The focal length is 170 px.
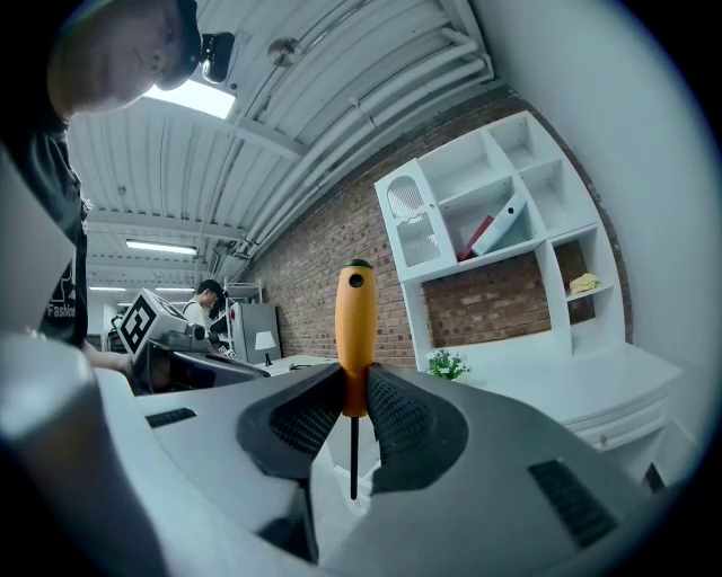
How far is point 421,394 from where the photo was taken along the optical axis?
0.07m

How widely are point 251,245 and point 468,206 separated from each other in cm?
303.5

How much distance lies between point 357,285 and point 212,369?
0.542ft

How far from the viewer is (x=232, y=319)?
210.1 centimetres

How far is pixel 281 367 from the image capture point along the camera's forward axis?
1.44 meters

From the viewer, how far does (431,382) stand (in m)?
0.08

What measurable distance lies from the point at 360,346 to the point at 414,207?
909 millimetres

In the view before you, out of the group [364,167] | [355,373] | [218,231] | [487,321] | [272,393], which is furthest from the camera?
[218,231]

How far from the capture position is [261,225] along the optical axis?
2.12 metres

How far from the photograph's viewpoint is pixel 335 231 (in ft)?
5.51

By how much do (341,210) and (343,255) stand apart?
0.48m

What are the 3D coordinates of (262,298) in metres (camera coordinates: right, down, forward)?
(-1.691, 0.275, 2.794)

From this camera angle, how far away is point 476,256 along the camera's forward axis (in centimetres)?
72.7

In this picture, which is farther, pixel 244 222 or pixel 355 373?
pixel 244 222

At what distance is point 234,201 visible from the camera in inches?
77.36

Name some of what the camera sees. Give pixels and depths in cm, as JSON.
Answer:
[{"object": "screwdriver", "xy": [353, 339], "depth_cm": 10.1}]

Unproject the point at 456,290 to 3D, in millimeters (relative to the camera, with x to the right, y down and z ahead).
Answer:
(614, 47, 969)

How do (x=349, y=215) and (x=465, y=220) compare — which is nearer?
(x=465, y=220)
